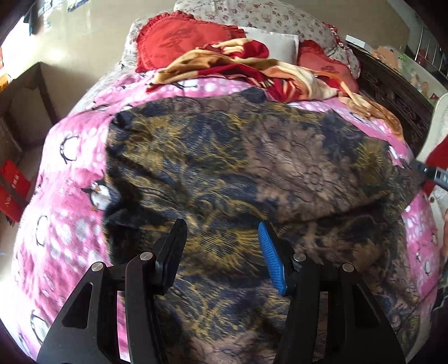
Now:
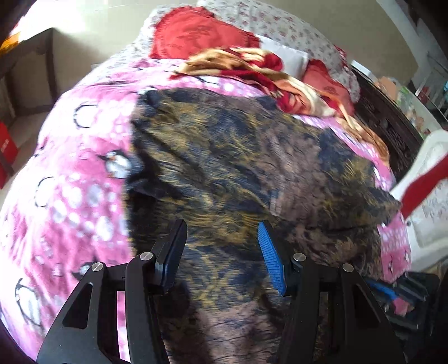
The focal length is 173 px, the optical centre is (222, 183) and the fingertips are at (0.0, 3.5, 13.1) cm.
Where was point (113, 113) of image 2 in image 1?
[93, 141]
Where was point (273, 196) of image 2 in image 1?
[272, 202]
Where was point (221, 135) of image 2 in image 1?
[200, 145]
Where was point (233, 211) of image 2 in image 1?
[224, 230]
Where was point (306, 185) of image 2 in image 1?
[312, 183]
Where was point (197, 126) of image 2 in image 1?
[171, 140]
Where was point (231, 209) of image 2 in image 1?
[221, 227]
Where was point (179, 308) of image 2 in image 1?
[171, 339]
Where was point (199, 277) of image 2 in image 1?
[189, 308]
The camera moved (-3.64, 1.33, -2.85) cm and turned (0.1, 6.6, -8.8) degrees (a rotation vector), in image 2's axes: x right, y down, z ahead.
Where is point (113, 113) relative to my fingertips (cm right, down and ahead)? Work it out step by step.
Match in image 1: (93, 141)
Lens distortion: too large to triangulate
Estimated depth ~ 19.8 cm
Right of the camera ~ -15.6 cm
Down from the camera ~ -10.1 cm
From the fingertips = (right, down, depth) - fingertips = (-15.6, -10.1, 19.8) - (0.0, 3.5, 13.1) = (-15.6, -13.6, 6.7) cm
Between the fingers? no
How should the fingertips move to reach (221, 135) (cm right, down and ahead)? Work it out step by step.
Match in image 1: (200, 145)
Lens distortion: small
Without the rotation = (200, 145) rotated by (-0.1, -6.6, 8.8) degrees = (186, 140)
Shift in x = 186 - 221 = -35 px
Pixels from centre = 186 - 222 = -36 px
Depth = (focal length * move right - pixels from centre * move ahead) / shift = (173 * (-3.64) - (-36) * (-2.85)) / (-35) = (-629.72 - 102.6) / (-35) = -732.32 / (-35) = 20.9 cm
Right of the camera ~ 0.0 cm
Down from the camera ~ -5.9 cm
From the fingertips = (right, down, depth) - fingertips = (0.0, -5.9, 20.9) - (0.0, 3.5, 13.1) = (0.0, -9.4, 7.8) cm
Between the fingers? no
